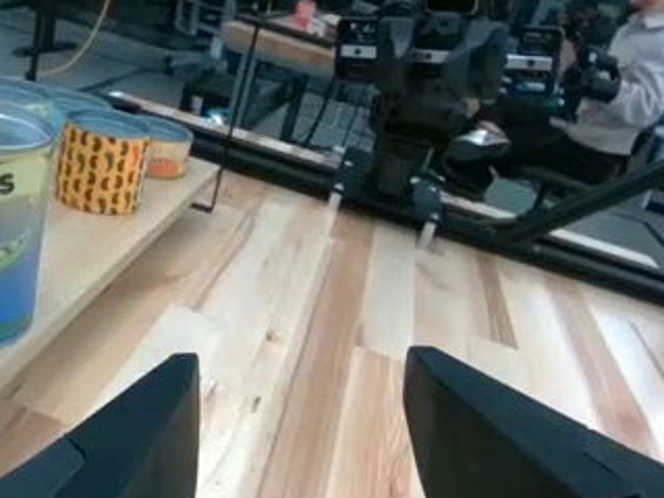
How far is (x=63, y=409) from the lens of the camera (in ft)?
1.100

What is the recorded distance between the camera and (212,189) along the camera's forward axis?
68.7cm

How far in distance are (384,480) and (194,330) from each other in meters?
0.158

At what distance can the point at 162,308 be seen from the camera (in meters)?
0.459

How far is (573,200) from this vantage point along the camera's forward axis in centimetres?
76.6

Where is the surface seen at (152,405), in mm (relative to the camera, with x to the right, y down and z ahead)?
(-22, 19, 80)

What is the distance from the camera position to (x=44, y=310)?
1.087ft

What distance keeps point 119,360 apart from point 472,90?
1.174 ft

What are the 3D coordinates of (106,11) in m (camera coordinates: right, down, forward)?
(-1.472, -1.556, 4.256)

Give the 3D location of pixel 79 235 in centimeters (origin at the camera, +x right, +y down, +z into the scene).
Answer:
(-16.3, -0.9, 41.8)

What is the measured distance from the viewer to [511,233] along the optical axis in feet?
2.541

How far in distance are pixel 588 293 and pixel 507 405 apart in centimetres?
70.1

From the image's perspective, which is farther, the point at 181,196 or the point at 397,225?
the point at 397,225

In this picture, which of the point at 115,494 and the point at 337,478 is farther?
the point at 337,478

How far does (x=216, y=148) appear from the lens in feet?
2.562

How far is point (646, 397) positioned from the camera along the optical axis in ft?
1.850

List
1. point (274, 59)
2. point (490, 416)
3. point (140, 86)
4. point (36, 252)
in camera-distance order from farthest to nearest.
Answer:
point (140, 86)
point (274, 59)
point (36, 252)
point (490, 416)

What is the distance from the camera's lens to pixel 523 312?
2.128 feet

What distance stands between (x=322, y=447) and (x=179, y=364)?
0.299 m

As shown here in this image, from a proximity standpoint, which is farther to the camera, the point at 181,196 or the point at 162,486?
the point at 181,196

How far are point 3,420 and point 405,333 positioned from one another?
312 mm

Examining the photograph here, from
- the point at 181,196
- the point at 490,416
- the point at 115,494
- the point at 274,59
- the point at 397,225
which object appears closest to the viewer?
the point at 115,494

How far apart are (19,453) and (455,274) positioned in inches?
18.44
